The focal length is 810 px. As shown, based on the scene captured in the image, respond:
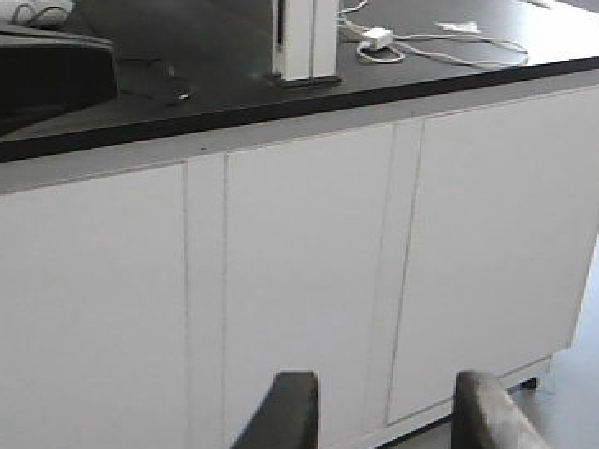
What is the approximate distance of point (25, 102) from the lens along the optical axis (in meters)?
0.313

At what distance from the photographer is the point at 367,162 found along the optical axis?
1235 mm

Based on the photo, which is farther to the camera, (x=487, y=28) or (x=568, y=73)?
(x=487, y=28)

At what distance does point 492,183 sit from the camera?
140.6 cm

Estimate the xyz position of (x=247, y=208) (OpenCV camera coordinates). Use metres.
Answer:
(-0.072, -0.024, 1.156)

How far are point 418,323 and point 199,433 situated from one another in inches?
17.11

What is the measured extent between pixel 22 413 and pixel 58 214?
0.295 m

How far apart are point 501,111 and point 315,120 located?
367mm

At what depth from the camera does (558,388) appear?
1.794m

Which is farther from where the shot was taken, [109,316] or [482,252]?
[482,252]

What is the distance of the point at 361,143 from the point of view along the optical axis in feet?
3.974

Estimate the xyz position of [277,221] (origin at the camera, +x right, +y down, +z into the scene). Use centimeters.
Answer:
(-3.2, -0.5, 119.3)

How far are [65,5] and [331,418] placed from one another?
81.9cm

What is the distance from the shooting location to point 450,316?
1.514 m

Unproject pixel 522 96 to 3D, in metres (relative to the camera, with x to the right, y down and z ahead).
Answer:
(0.376, -0.219, 1.351)

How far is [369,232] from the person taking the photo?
1.305 m

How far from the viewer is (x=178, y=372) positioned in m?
1.230

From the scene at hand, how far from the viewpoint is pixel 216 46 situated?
51.68 inches

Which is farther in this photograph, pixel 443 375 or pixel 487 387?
pixel 443 375

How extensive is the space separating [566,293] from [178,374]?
0.880m

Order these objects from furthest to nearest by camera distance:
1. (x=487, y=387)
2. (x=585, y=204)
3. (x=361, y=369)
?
(x=585, y=204) > (x=361, y=369) > (x=487, y=387)

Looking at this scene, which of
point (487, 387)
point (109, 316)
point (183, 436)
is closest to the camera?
point (487, 387)

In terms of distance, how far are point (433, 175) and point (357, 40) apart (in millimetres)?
262
